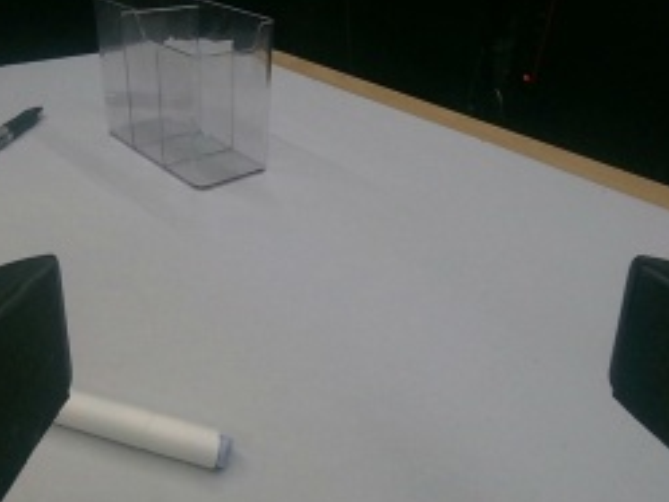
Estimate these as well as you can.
distance from camera to the stick @ (x=146, y=430): 19.5 cm
depth of point (x=568, y=12): 200.4 cm
lens-to-point (x=272, y=463) distance: 20.3 cm
farther item, point (x=425, y=114) vs point (x=589, y=283): Point (x=425, y=114)
lens-to-point (x=240, y=449) distance: 20.6 cm
camera-to-point (x=229, y=463) distance: 20.1 cm
point (x=420, y=436) depth (from camera): 22.3 cm
